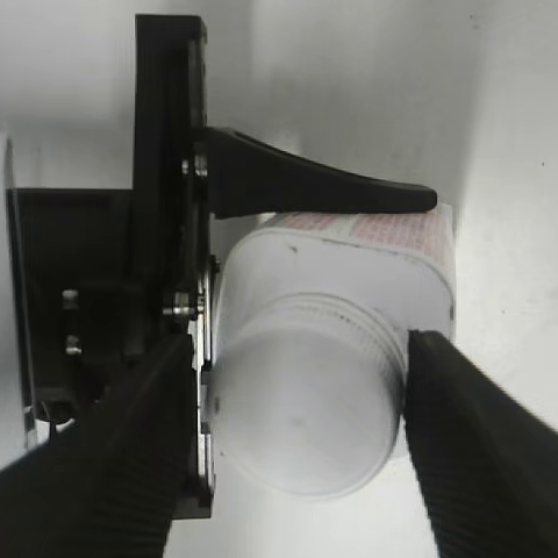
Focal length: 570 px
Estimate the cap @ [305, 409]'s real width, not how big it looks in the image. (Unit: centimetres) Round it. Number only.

4

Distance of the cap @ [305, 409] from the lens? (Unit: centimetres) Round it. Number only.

11

